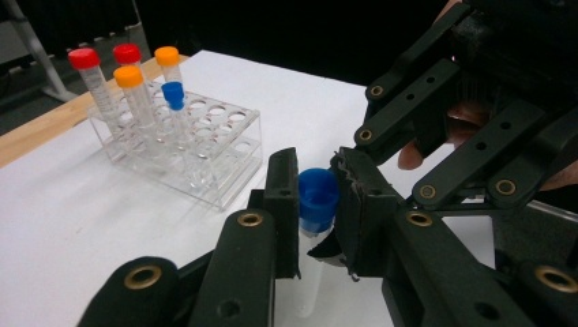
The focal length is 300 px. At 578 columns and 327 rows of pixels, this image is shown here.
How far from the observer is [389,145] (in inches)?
5.26

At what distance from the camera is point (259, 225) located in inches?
2.70

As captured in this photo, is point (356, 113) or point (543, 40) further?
point (356, 113)

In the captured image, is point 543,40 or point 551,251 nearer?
point 543,40

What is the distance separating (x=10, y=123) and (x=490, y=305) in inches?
75.36

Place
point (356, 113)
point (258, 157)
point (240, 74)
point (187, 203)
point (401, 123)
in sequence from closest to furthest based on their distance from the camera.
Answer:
point (401, 123) → point (187, 203) → point (258, 157) → point (356, 113) → point (240, 74)

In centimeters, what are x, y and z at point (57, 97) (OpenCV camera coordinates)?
(-119.7, -34.6, 152.0)

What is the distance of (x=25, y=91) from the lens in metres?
1.595

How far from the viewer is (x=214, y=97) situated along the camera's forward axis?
17.66 inches

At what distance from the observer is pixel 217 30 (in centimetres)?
129.2

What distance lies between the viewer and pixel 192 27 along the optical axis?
1421mm

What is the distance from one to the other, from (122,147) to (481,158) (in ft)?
1.106

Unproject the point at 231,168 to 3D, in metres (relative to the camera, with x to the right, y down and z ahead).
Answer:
(-0.060, 0.004, 0.305)

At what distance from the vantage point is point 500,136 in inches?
3.85

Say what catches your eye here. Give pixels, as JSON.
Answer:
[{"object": "clear plastic test tube", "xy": [310, 282]}]

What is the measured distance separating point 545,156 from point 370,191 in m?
0.061

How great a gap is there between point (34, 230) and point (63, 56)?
220.5cm

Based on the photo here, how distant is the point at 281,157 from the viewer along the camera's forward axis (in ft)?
0.321
